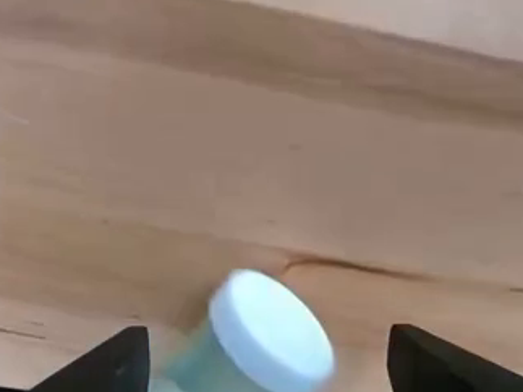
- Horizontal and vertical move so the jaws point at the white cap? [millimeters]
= 2 to the left / 4 up
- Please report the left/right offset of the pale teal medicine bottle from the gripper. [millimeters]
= 5 to the left
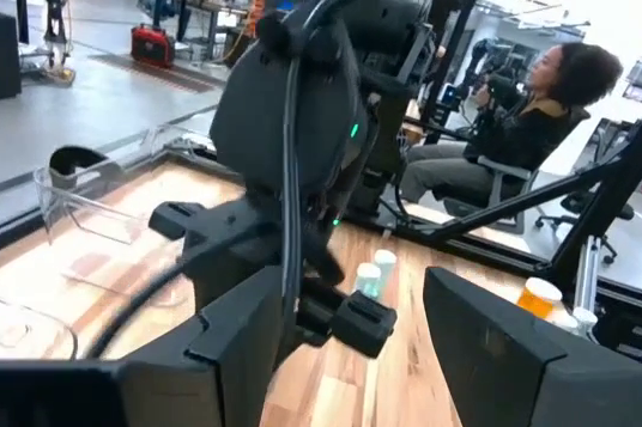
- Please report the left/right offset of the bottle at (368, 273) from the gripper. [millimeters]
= 40 to the right
